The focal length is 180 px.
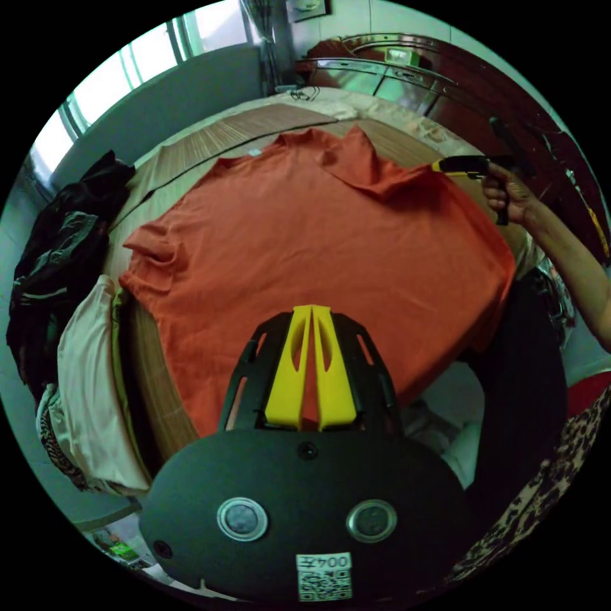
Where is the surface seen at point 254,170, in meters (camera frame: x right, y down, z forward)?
(-0.169, -0.435, 0.438)

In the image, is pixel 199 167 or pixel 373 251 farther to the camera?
pixel 199 167

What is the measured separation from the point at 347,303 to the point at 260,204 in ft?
1.04

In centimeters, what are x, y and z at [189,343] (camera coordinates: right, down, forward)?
(-21.5, 5.7, 28.0)

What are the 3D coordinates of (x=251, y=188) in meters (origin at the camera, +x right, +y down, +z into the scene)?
(-0.156, -0.334, 0.406)

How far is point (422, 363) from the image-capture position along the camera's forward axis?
256 mm

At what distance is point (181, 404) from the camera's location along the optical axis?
0.846 feet

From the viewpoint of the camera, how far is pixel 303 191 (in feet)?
1.27

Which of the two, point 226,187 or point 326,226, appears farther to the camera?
point 226,187

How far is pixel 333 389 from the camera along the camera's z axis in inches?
2.85

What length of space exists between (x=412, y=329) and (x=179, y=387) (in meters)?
0.41

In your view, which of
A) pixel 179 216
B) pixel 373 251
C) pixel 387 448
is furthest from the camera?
pixel 179 216

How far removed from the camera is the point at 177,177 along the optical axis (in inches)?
19.17

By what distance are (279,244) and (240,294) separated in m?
0.12

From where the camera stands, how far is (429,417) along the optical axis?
0.70 m

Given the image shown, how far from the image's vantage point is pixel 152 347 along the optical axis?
0.30 metres

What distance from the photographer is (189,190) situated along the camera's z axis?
0.43 metres

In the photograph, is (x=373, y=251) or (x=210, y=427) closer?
(x=210, y=427)

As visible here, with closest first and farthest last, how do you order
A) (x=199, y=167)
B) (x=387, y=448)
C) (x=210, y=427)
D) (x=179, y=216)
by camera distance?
1. (x=387, y=448)
2. (x=210, y=427)
3. (x=179, y=216)
4. (x=199, y=167)

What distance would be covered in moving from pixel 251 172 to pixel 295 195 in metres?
0.21

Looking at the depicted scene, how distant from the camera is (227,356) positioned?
0.28 m

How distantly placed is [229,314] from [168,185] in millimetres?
683

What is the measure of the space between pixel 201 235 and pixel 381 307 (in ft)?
1.40
